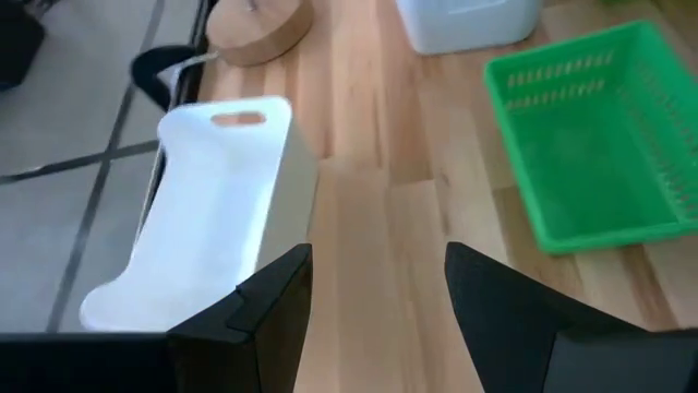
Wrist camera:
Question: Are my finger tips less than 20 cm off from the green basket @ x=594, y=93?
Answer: no

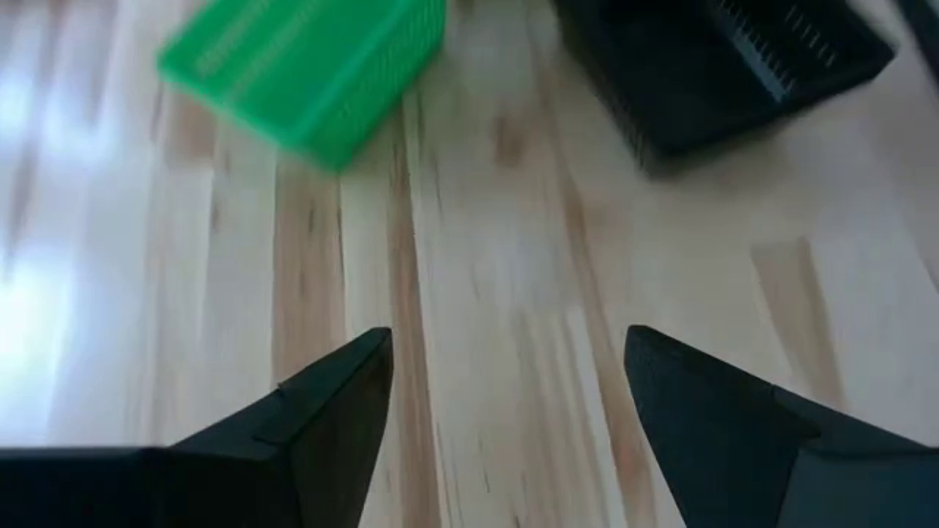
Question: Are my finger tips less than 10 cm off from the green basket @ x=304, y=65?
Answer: no

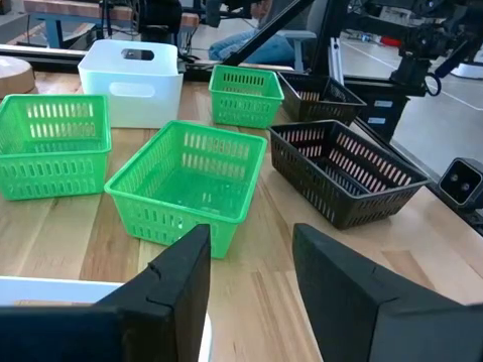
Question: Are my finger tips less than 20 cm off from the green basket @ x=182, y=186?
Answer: no

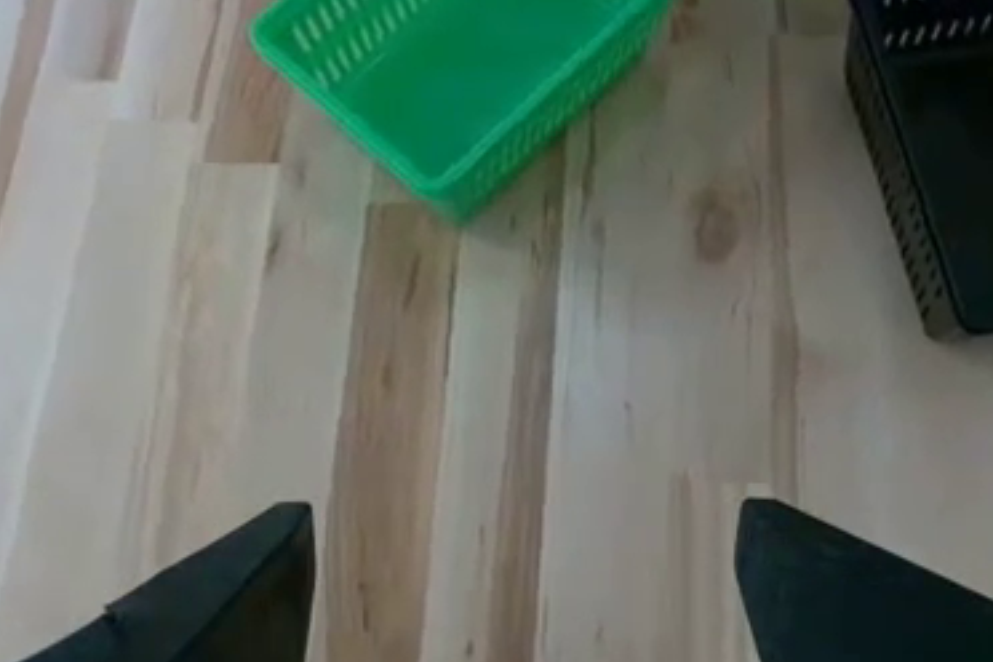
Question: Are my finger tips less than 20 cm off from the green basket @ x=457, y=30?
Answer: no

